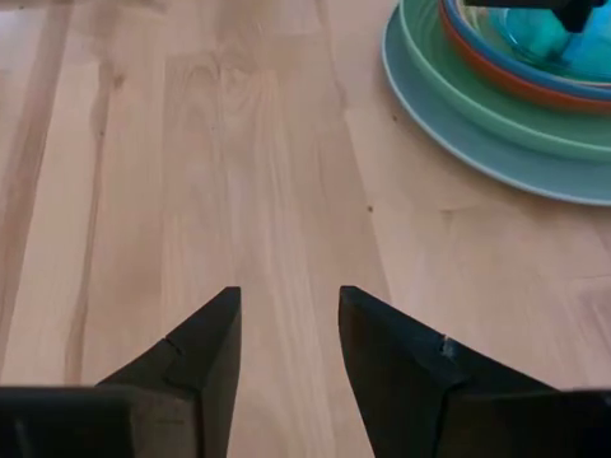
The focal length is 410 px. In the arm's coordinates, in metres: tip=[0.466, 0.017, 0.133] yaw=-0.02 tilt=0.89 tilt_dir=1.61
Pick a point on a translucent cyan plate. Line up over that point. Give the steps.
Translucent cyan plate: at (605, 55)
Spot straight below the gripper: (286, 390)
Gap right in the image ≈ 0.234 m
Gap up in the image ≈ 0.214 m
Image right, in the arm's axes = (cos(yaw), sin(yaw)) = (cos(-0.02), sin(-0.02)) = (1.000, -0.020)
Image up, in the arm's axes = (-sin(yaw), cos(yaw)) = (0.020, 1.000)
Move = gap right × image right + gap up × image up = 0.234 × (1.000, -0.020) + 0.214 × (0.020, 1.000) = (0.238, 0.209) m
Goal = tip + move = (0.466, 0.017) + (0.238, 0.209) = (0.704, 0.226) m
Distance to move = √(0.238² + 0.209²) = 0.317 m
Lined up before moving (within 0.02 m)? 0.317 ≥ 0.02, so no
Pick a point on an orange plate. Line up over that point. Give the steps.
Orange plate: at (542, 96)
Spot straight below the gripper: (286, 390)
Gap right in the image ≈ 0.174 m
Gap up in the image ≈ 0.171 m
Image right, in the arm's axes = (cos(yaw), sin(yaw)) = (cos(-0.02), sin(-0.02)) = (1.000, -0.020)
Image up, in the arm's axes = (-sin(yaw), cos(yaw)) = (0.020, 1.000)
Move = gap right × image right + gap up × image up = 0.174 × (1.000, -0.020) + 0.171 × (0.020, 1.000) = (0.177, 0.168) m
Goal = tip + move = (0.466, 0.017) + (0.177, 0.168) = (0.643, 0.185) m
Distance to move = √(0.177² + 0.168²) = 0.244 m
Lined up before moving (within 0.02 m)? 0.244 ≥ 0.02, so no
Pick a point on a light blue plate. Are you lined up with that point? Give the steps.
Light blue plate: at (593, 183)
Spot straight below the gripper: (286, 390)
Gap right in the image ≈ 0.198 m
Gap up in the image ≈ 0.117 m
Image right, in the arm's axes = (cos(yaw), sin(yaw)) = (cos(-0.02), sin(-0.02)) = (1.000, -0.020)
Image up, in the arm's axes = (-sin(yaw), cos(yaw)) = (0.020, 1.000)
Move = gap right × image right + gap up × image up = 0.198 × (1.000, -0.020) + 0.117 × (0.020, 1.000) = (0.200, 0.113) m
Goal = tip + move = (0.466, 0.017) + (0.200, 0.113) = (0.666, 0.130) m
Distance to move = √(0.200² + 0.113²) = 0.230 m
Lined up (within 0.02 m)? 0.230 ≥ 0.02, so no
